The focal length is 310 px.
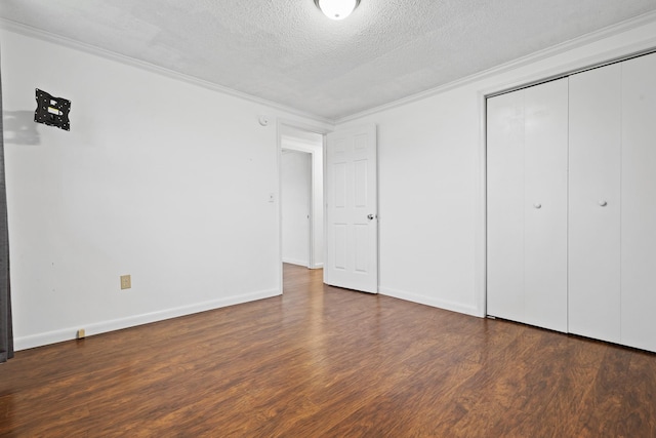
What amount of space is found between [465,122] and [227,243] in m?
2.89

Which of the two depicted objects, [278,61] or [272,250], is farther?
[272,250]

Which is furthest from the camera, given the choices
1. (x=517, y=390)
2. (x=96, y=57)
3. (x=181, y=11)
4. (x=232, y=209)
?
(x=232, y=209)

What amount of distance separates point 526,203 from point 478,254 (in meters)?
0.65

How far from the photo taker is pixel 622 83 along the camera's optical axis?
238cm

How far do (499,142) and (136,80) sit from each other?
348 centimetres

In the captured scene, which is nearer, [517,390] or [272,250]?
[517,390]

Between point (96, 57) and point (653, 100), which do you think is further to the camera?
point (96, 57)

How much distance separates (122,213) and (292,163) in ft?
13.5

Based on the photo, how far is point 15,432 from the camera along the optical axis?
57.1 inches

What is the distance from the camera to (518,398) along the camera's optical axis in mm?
1726

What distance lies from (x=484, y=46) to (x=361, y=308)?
2723 millimetres

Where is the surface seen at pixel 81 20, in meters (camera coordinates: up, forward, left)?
(1.44, 2.26, 1.79)

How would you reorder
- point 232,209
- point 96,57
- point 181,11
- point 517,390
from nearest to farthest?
1. point 517,390
2. point 181,11
3. point 96,57
4. point 232,209

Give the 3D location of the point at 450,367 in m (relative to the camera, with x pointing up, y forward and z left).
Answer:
(-0.99, 2.07, -0.81)

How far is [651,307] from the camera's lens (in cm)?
227

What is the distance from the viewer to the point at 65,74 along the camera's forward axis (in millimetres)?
2529

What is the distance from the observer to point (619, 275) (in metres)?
2.40

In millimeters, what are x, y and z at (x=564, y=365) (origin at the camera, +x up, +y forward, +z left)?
(-984, 2098, -1587)

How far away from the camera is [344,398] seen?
1.73m

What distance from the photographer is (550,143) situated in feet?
8.93

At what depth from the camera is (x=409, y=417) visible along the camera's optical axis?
1.57m

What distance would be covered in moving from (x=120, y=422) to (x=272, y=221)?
2.62 metres
